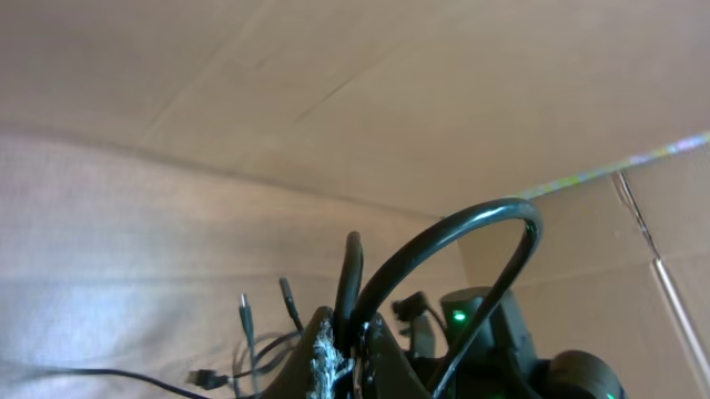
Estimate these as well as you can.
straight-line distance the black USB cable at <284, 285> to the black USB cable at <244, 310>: 81 mm
